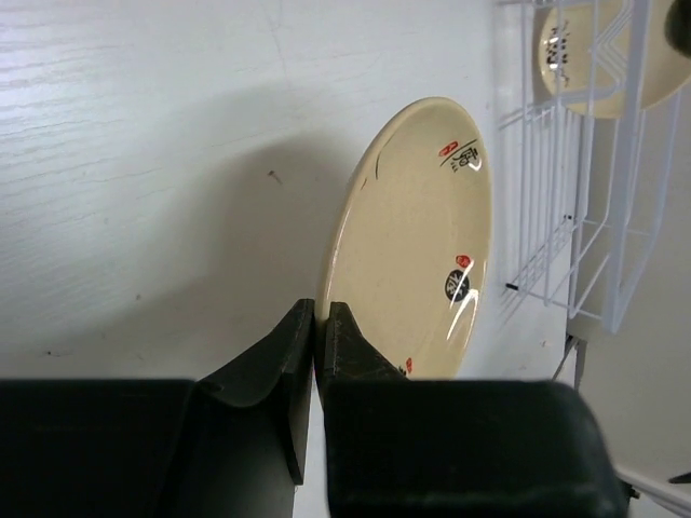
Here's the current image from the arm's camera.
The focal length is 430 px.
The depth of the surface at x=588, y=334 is eighty-six centimetres.
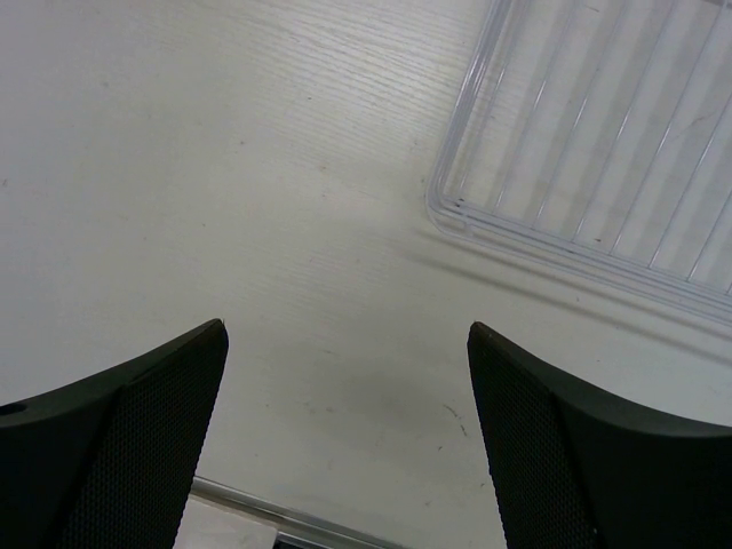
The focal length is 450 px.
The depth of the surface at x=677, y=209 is thirty-three centimetres.
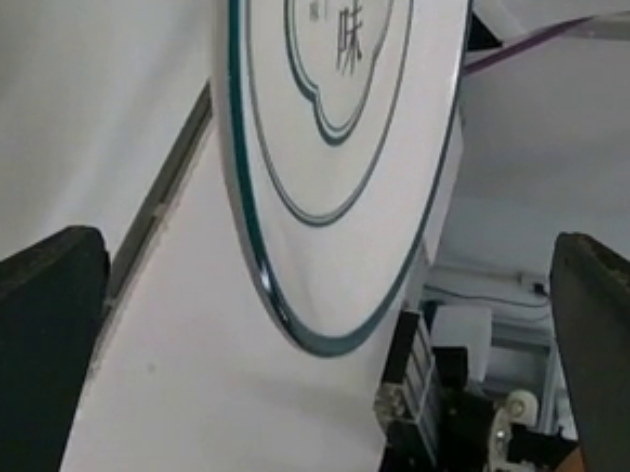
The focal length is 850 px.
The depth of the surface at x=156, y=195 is forty-nine centimetres.
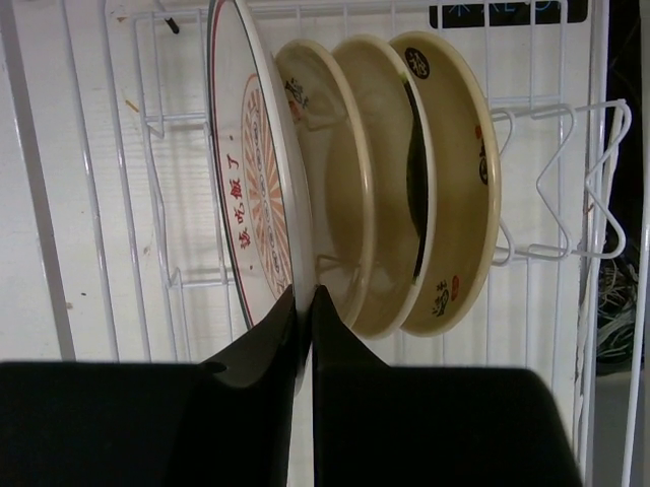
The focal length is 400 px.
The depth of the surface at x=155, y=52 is twenty-seven centimetres.
